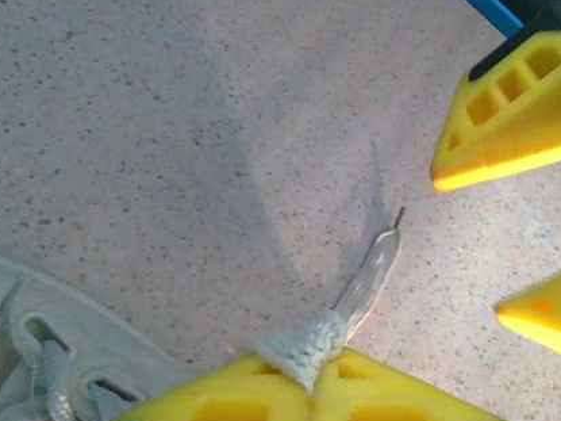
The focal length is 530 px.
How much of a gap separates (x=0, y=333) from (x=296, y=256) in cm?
16.8

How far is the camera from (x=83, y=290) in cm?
25.2

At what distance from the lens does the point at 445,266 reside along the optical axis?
36.7 cm

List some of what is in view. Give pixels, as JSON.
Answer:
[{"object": "thin white lace", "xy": [304, 345]}]

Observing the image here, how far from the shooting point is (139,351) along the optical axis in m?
0.20

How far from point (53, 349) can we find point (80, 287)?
74 mm

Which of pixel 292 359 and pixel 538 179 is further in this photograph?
pixel 538 179

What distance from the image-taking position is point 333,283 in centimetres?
31.8

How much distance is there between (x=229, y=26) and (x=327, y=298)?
204 millimetres

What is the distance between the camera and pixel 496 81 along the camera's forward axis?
0.17m

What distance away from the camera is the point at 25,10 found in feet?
0.99

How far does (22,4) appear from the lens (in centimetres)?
30.3

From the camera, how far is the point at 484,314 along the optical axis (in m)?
0.36

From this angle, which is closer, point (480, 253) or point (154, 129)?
point (154, 129)

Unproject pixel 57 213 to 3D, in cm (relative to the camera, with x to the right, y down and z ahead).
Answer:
(-10.9, 0.1, 26.2)

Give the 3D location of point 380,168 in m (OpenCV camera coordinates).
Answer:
(0.073, -0.031, 0.380)

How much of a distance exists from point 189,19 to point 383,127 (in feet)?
0.54

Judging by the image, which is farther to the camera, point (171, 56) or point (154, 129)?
point (171, 56)
